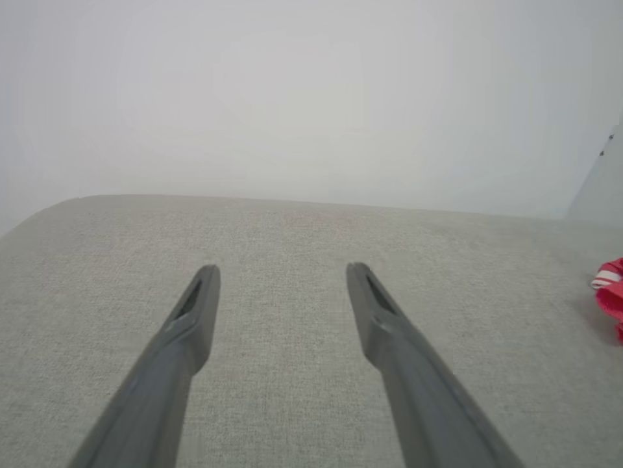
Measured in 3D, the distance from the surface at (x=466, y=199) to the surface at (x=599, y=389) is 20.8 inches.
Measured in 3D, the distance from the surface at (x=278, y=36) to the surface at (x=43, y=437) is 22.7 inches.
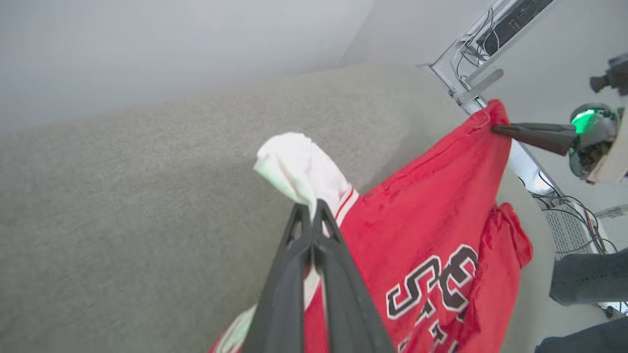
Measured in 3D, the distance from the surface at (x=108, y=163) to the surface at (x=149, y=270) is 3.9 inches.
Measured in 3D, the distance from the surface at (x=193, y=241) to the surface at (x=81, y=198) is 3.5 inches.
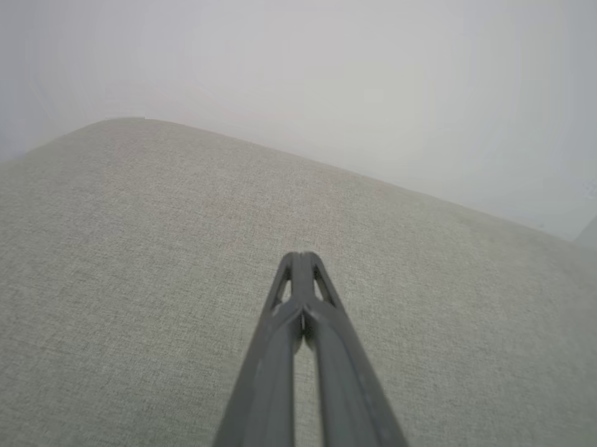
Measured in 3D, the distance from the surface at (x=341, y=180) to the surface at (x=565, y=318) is 11.8 inches.
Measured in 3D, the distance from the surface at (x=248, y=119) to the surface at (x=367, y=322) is 20.5 inches.
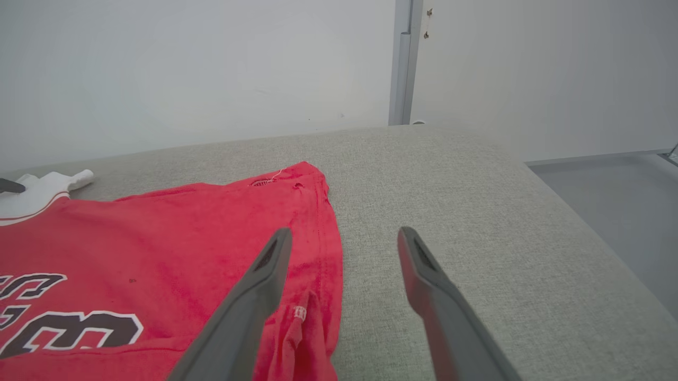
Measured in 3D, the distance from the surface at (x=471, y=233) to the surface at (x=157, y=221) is 11.3 inches.
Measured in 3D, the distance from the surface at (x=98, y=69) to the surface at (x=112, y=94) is 1.8 inches.
